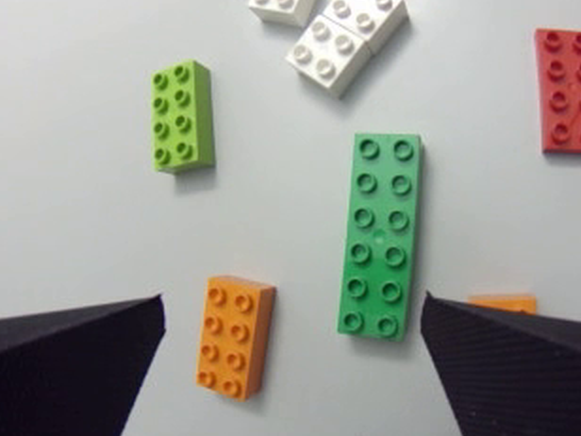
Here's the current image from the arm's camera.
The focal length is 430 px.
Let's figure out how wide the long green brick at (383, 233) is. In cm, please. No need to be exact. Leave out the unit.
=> 3
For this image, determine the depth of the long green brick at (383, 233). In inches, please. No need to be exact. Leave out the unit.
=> 7
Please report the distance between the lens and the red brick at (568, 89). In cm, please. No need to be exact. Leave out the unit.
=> 17
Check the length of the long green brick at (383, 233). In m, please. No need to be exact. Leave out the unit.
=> 0.09
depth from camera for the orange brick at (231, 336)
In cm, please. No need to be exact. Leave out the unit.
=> 21
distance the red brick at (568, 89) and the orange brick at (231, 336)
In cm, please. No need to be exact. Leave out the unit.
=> 21
